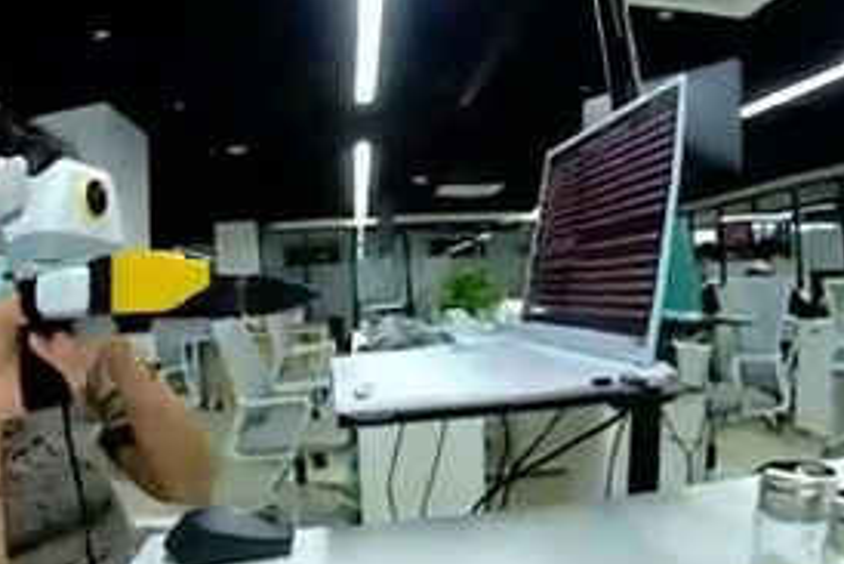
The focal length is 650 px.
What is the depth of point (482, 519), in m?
0.521
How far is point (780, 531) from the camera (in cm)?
28.1
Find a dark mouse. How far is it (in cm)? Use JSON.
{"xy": [207, 537], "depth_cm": 45.0}
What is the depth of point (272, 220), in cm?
517.8
